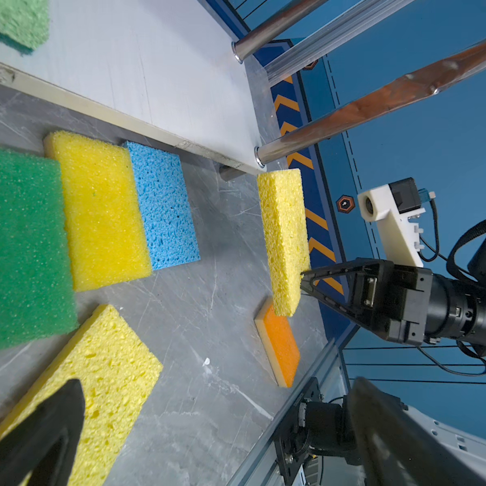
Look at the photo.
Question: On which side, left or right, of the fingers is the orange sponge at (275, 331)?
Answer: Right for the orange sponge at (275, 331).

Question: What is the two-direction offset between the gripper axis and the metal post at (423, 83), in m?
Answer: Go 0.223 meters to the right and 0.096 meters up.

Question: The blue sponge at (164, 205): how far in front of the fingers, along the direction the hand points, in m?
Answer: 0.211 meters forward.

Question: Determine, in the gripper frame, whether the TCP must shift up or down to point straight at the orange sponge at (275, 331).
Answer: You'd move down.

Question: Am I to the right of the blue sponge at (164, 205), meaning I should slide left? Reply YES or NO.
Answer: YES

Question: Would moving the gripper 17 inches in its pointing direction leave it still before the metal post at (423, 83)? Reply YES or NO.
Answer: NO

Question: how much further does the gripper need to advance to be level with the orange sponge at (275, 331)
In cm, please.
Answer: 26.3 centimeters.

